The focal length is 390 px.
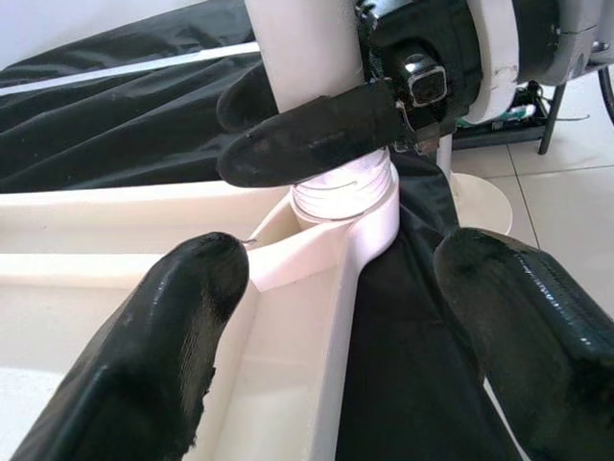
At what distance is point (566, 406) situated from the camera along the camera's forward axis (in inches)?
2.38

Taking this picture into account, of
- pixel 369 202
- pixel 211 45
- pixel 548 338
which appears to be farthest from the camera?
pixel 211 45

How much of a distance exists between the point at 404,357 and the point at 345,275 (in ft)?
0.158

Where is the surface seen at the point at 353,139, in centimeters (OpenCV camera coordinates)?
(1.6, -3.2, 13.9)

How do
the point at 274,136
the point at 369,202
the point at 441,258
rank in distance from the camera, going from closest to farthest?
the point at 441,258 < the point at 274,136 < the point at 369,202

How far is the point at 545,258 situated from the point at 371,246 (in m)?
0.146

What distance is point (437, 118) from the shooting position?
13.6 centimetres

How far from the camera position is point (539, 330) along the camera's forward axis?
0.204 ft

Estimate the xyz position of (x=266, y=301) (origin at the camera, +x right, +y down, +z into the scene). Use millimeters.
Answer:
(-24, 39, 216)

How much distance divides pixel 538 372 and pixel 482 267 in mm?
22

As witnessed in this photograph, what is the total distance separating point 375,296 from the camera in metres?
0.217

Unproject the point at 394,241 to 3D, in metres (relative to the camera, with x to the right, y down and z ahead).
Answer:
(0.052, 0.007, 0.237)

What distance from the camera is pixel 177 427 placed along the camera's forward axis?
0.063 m

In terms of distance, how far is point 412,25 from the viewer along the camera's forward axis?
0.118 m

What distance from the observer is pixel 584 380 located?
0.186 feet

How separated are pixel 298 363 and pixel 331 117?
11.3 centimetres

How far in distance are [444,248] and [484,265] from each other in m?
0.021

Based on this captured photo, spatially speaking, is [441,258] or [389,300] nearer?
[441,258]

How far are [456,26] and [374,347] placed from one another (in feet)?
0.471

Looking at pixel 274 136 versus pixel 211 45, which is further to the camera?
pixel 211 45

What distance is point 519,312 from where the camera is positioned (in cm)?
6.7

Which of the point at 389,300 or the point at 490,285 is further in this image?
the point at 389,300

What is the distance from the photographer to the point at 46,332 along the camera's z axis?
243 mm
